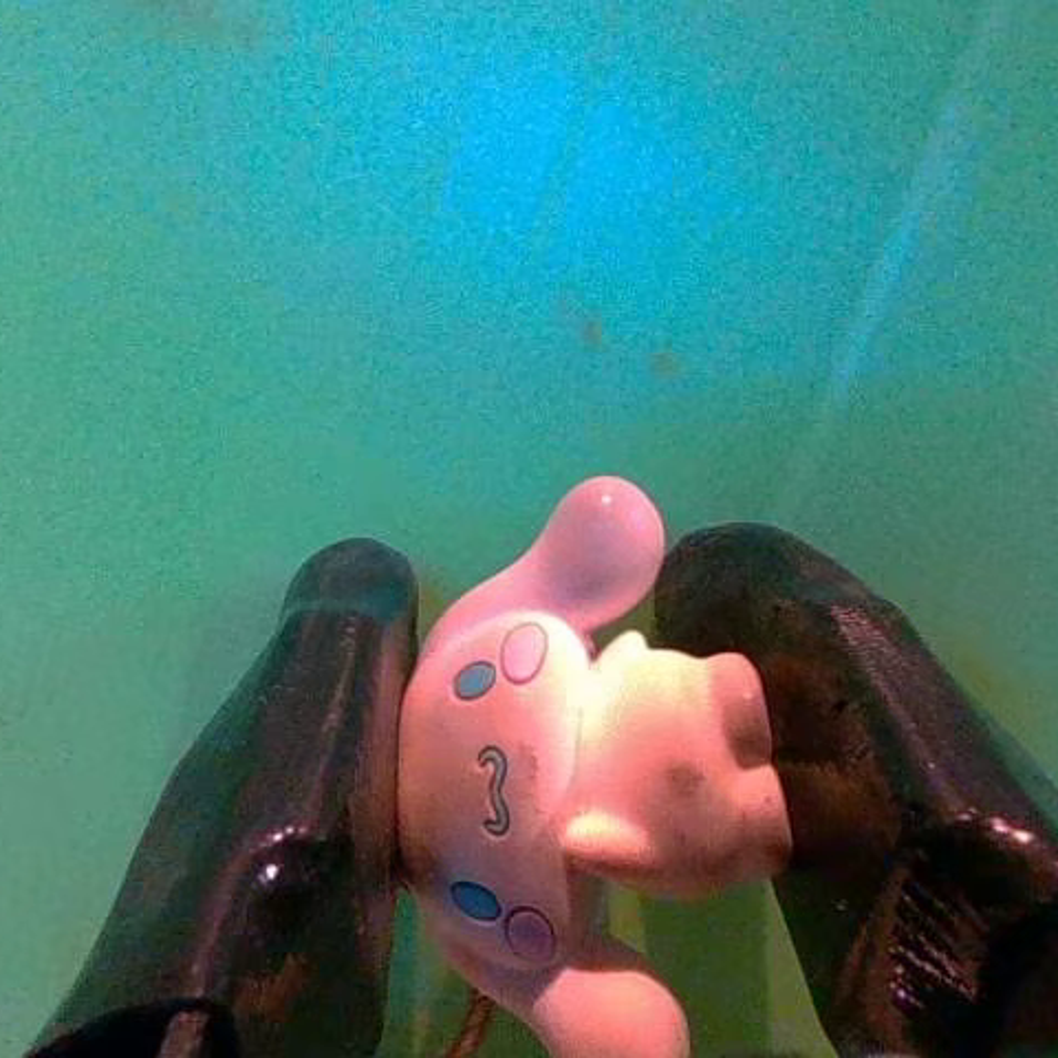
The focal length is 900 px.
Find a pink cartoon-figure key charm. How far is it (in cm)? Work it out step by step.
Pixel: (563, 770)
Edge pixels: (418, 901), (762, 690)
Size in pixels = √((762 - 418)² + (901 - 690)²) = 404 px
Real size ≈ 3.6 cm
Depth = focal length · real size / size in pixels = 900 · 3.6 / 404 = 8.0 cm
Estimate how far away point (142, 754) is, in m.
0.123
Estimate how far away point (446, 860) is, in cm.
7.9
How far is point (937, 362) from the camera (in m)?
0.105
